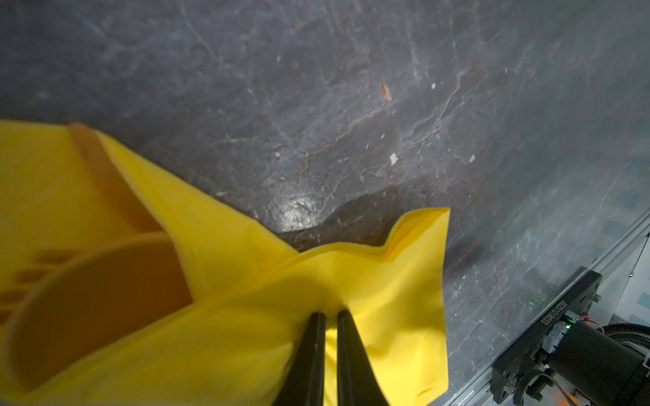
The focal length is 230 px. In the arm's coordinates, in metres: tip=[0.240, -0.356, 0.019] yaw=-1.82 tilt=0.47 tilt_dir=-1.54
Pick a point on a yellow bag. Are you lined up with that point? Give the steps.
Yellow bag: at (125, 239)
Spot straight below the gripper: (317, 309)
Gap right in the image ≈ -0.056 m
Gap up in the image ≈ 0.050 m
Image right, in the arm's axes = (cos(yaw), sin(yaw)) = (cos(-1.82), sin(-1.82)) = (-0.247, -0.969)
Image up, in the arm's axes = (-sin(yaw), cos(yaw)) = (0.969, -0.247)
Move = gap right · image right + gap up · image up = -0.056 · (-0.247, -0.969) + 0.050 · (0.969, -0.247) = (0.062, 0.042) m
Target = tip + move = (0.240, -0.356) + (0.062, 0.042) = (0.302, -0.314) m
Distance to move = √(0.062² + 0.042²) = 0.075 m
Lined up (within 0.02 m)? 0.075 ≥ 0.02, so no
